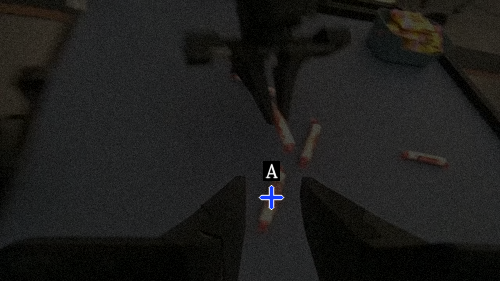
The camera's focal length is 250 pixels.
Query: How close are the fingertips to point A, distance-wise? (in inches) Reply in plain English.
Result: approx 7 inches
